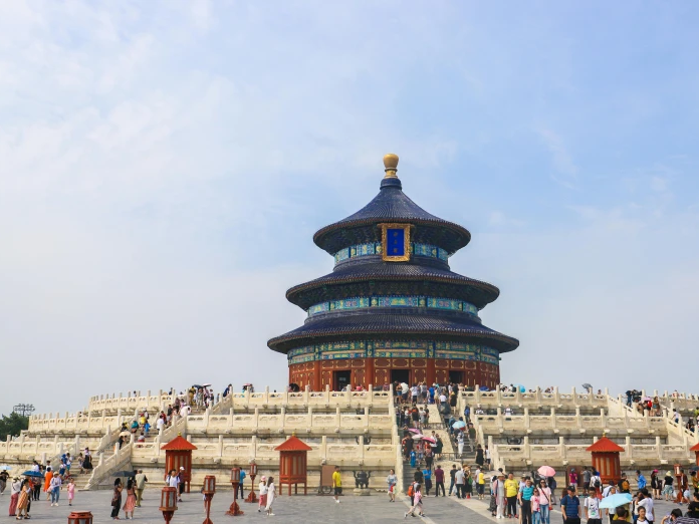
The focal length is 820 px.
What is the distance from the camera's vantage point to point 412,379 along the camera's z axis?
52.8 metres

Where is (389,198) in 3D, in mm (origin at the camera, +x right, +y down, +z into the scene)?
(3103, -4980, 63905)

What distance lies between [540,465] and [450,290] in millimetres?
27157

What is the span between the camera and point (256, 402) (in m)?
40.4

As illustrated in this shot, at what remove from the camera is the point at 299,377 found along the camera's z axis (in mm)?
57439

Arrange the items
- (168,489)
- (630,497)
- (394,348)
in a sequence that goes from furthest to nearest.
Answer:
(394,348)
(168,489)
(630,497)

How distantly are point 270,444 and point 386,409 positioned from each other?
7.38 m

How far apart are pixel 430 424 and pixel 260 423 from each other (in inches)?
293

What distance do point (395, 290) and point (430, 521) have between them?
1368 inches

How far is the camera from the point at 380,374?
5300 centimetres

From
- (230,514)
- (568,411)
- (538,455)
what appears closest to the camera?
(230,514)

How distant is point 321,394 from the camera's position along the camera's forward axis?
39.5m

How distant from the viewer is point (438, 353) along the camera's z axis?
175ft

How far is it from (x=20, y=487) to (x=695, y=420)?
1202 inches

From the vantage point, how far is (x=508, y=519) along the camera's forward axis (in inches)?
909

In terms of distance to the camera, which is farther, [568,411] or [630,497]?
[568,411]

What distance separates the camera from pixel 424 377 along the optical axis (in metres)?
52.7

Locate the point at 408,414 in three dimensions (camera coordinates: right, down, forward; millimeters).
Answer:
(2672, 6918, 37154)

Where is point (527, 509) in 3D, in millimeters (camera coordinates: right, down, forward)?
(4692, 6517, 21512)

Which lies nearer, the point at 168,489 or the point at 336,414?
the point at 168,489

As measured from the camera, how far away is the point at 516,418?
114ft

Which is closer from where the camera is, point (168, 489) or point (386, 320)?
point (168, 489)

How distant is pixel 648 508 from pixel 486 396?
70.9 ft
